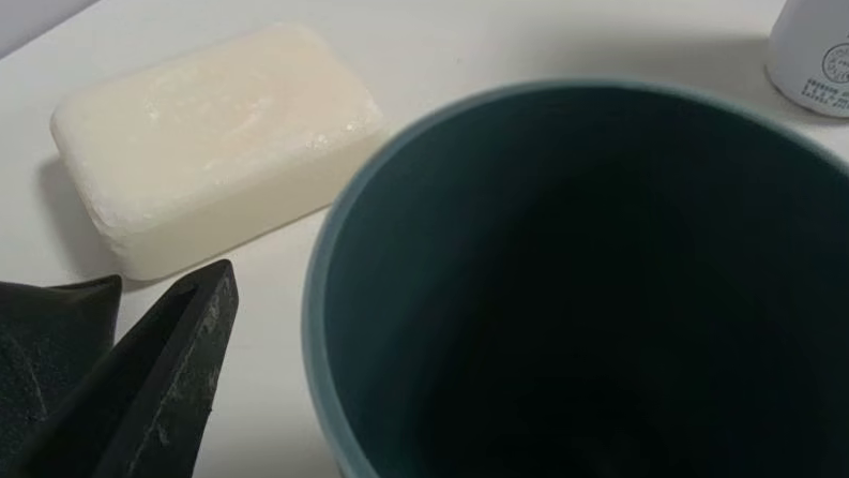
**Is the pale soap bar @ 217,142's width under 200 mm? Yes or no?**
Yes

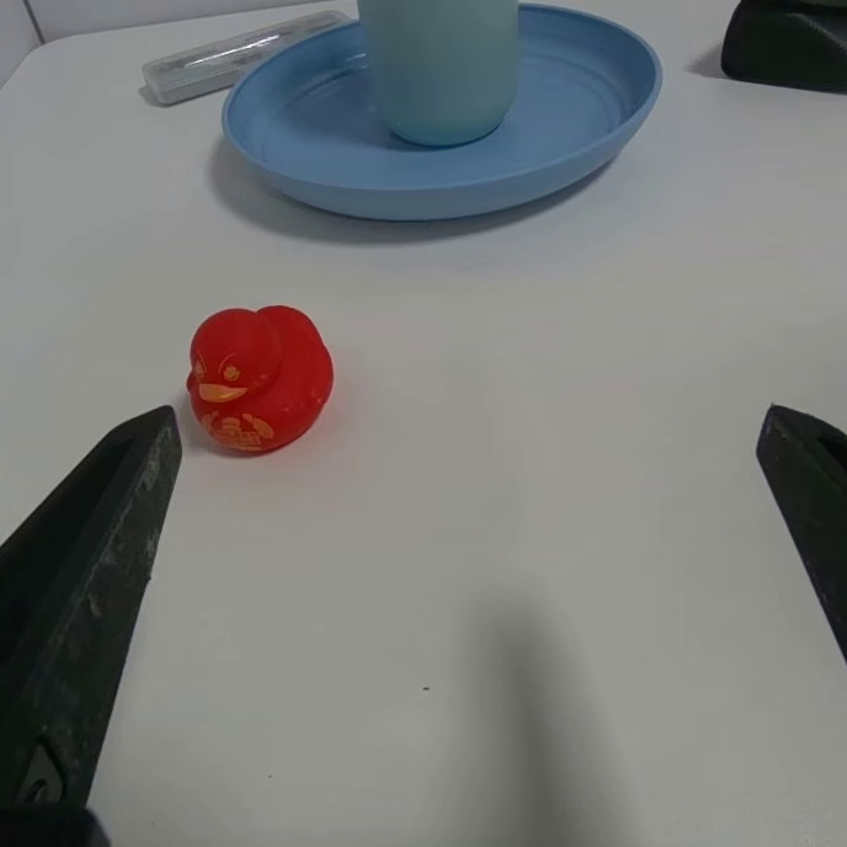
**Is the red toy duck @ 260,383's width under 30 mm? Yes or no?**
No

